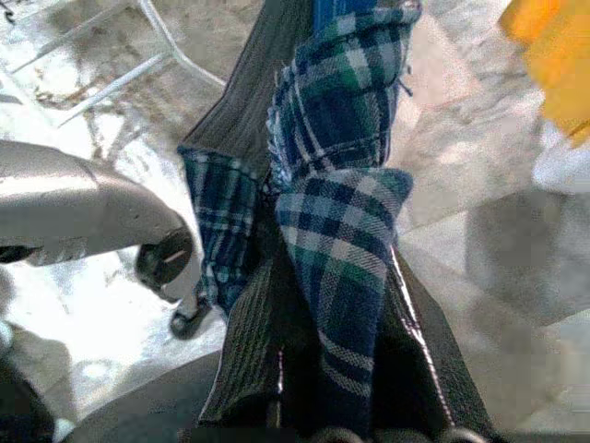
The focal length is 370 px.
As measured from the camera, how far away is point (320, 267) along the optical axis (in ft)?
0.202

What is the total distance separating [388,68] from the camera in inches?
2.87

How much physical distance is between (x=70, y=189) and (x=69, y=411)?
692 mm

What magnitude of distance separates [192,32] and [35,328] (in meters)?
0.879

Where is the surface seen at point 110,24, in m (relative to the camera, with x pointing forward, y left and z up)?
(1.127, 0.561, 0.582)

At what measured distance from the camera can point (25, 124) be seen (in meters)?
1.000

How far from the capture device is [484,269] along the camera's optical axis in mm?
860

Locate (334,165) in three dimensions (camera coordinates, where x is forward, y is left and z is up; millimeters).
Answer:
(80, -8, 11)

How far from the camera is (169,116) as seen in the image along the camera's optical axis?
0.994 m

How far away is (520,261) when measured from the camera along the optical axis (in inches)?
34.25

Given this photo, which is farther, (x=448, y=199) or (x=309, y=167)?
(x=448, y=199)

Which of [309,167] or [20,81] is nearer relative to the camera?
[309,167]

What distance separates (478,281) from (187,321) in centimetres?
65.2

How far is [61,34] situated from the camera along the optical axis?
1093 mm

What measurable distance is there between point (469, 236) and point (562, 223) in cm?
23.3

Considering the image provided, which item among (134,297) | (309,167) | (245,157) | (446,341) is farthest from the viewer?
(134,297)

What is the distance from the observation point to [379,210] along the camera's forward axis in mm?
60

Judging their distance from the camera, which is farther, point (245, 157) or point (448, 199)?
point (448, 199)

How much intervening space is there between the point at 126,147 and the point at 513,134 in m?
1.002

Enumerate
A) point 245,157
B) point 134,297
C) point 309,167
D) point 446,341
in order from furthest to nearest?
1. point 134,297
2. point 245,157
3. point 309,167
4. point 446,341

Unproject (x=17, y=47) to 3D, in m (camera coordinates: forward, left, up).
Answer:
(1.078, 0.798, 0.488)

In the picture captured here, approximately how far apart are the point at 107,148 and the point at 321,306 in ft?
3.427

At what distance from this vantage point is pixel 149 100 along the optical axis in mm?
1016
